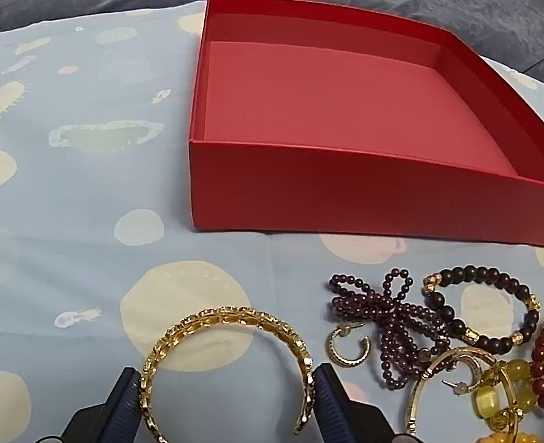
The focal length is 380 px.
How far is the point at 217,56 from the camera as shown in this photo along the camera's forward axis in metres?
0.30

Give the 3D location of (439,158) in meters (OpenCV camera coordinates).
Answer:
(0.117, -0.046, 0.243)

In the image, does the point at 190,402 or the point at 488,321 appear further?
the point at 488,321

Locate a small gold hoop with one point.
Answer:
(347, 349)

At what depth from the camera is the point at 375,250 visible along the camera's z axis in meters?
0.18

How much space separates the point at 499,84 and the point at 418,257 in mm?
200

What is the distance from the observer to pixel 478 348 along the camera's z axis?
5.82 inches

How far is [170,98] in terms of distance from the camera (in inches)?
9.92

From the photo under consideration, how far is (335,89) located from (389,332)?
0.20 metres

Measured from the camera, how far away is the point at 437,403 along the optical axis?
0.13 m

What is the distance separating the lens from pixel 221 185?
15.3 centimetres

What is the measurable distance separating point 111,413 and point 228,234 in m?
0.11

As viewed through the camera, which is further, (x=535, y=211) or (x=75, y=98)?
(x=75, y=98)

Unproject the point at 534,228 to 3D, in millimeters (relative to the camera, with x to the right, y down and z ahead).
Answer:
(159, -2, 188)

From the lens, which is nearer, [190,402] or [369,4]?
[190,402]

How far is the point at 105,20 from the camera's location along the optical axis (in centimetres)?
37.6

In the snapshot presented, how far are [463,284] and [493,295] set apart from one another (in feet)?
0.07

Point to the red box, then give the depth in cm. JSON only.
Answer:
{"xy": [354, 195], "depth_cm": 16.2}

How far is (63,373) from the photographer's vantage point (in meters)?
0.12

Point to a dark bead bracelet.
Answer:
(483, 309)

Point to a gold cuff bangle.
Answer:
[226,388]
